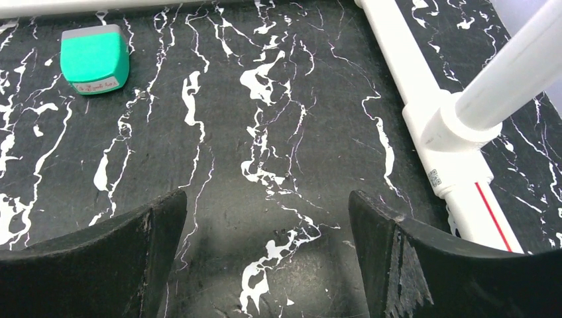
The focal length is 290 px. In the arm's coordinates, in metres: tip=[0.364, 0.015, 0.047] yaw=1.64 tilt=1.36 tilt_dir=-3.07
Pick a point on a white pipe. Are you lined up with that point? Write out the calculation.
White pipe: pixel (523, 69)
Spot straight below the gripper: (267, 217)
Error right in the picture ≈ 0.111 m
Error up in the picture ≈ 0.036 m
Picture right, in the arm's axes = (cos(yaw), sin(yaw)) = (cos(1.64), sin(1.64)) = (-0.069, 0.998)
Picture up, in the arm's axes = (-sin(yaw), cos(yaw)) = (-0.998, -0.069)
Move = error right · picture right + error up · picture up = 0.111 · (-0.069, 0.998) + 0.036 · (-0.998, -0.069) = (-0.044, 0.108) m
Goal = tip + move = (0.364, 0.015) + (-0.044, 0.108) = (0.320, 0.123) m
Distance to move = √((-0.044)² + 0.108²) = 0.117 m
Lined up (within 0.02 m)? 0.117 ≥ 0.02, so no
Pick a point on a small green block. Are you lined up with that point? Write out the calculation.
Small green block: pixel (94, 48)
Spot straight below the gripper: (267, 217)
Error right in the picture ≈ -0.132 m
Error up in the picture ≈ 0.122 m
Picture right, in the arm's axes = (cos(yaw), sin(yaw)) = (cos(1.64), sin(1.64)) = (-0.069, 0.998)
Picture up, in the arm's axes = (-sin(yaw), cos(yaw)) = (-0.998, -0.069)
Move = error right · picture right + error up · picture up = -0.132 · (-0.069, 0.998) + 0.122 · (-0.998, -0.069) = (-0.113, -0.140) m
Goal = tip + move = (0.364, 0.015) + (-0.113, -0.140) = (0.251, -0.125) m
Distance to move = √((-0.113)² + (-0.140)²) = 0.180 m
Lined up (within 0.02 m)? 0.180 ≥ 0.02, so no
